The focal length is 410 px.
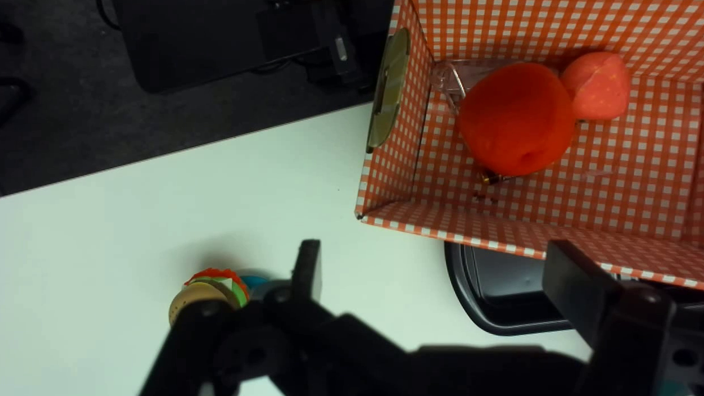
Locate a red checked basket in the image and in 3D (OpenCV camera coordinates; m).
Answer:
(392, 182), at (0.032, -0.012, 0.327)

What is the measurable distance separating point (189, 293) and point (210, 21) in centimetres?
25.3

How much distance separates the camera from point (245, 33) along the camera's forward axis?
0.37 metres

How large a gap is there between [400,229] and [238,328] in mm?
181

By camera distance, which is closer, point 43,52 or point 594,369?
point 594,369

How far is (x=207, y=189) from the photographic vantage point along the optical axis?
0.44m

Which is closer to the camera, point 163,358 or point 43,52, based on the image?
point 163,358

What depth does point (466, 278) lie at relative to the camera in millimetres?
387

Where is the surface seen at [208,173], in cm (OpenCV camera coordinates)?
(-15.2, -2.5, 43.8)

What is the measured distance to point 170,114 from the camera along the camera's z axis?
133.9 cm

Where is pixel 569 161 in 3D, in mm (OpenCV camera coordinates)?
(180, -30, 344)

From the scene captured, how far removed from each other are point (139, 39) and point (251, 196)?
0.586 feet

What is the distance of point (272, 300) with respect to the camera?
113 mm

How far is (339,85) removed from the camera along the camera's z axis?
4.029 feet

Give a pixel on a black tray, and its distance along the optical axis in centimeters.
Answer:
(506, 327), 38.5 centimeters

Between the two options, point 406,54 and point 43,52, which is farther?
point 43,52

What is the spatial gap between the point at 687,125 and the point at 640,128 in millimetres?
32

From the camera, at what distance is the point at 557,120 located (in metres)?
0.28

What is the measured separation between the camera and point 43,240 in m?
0.49
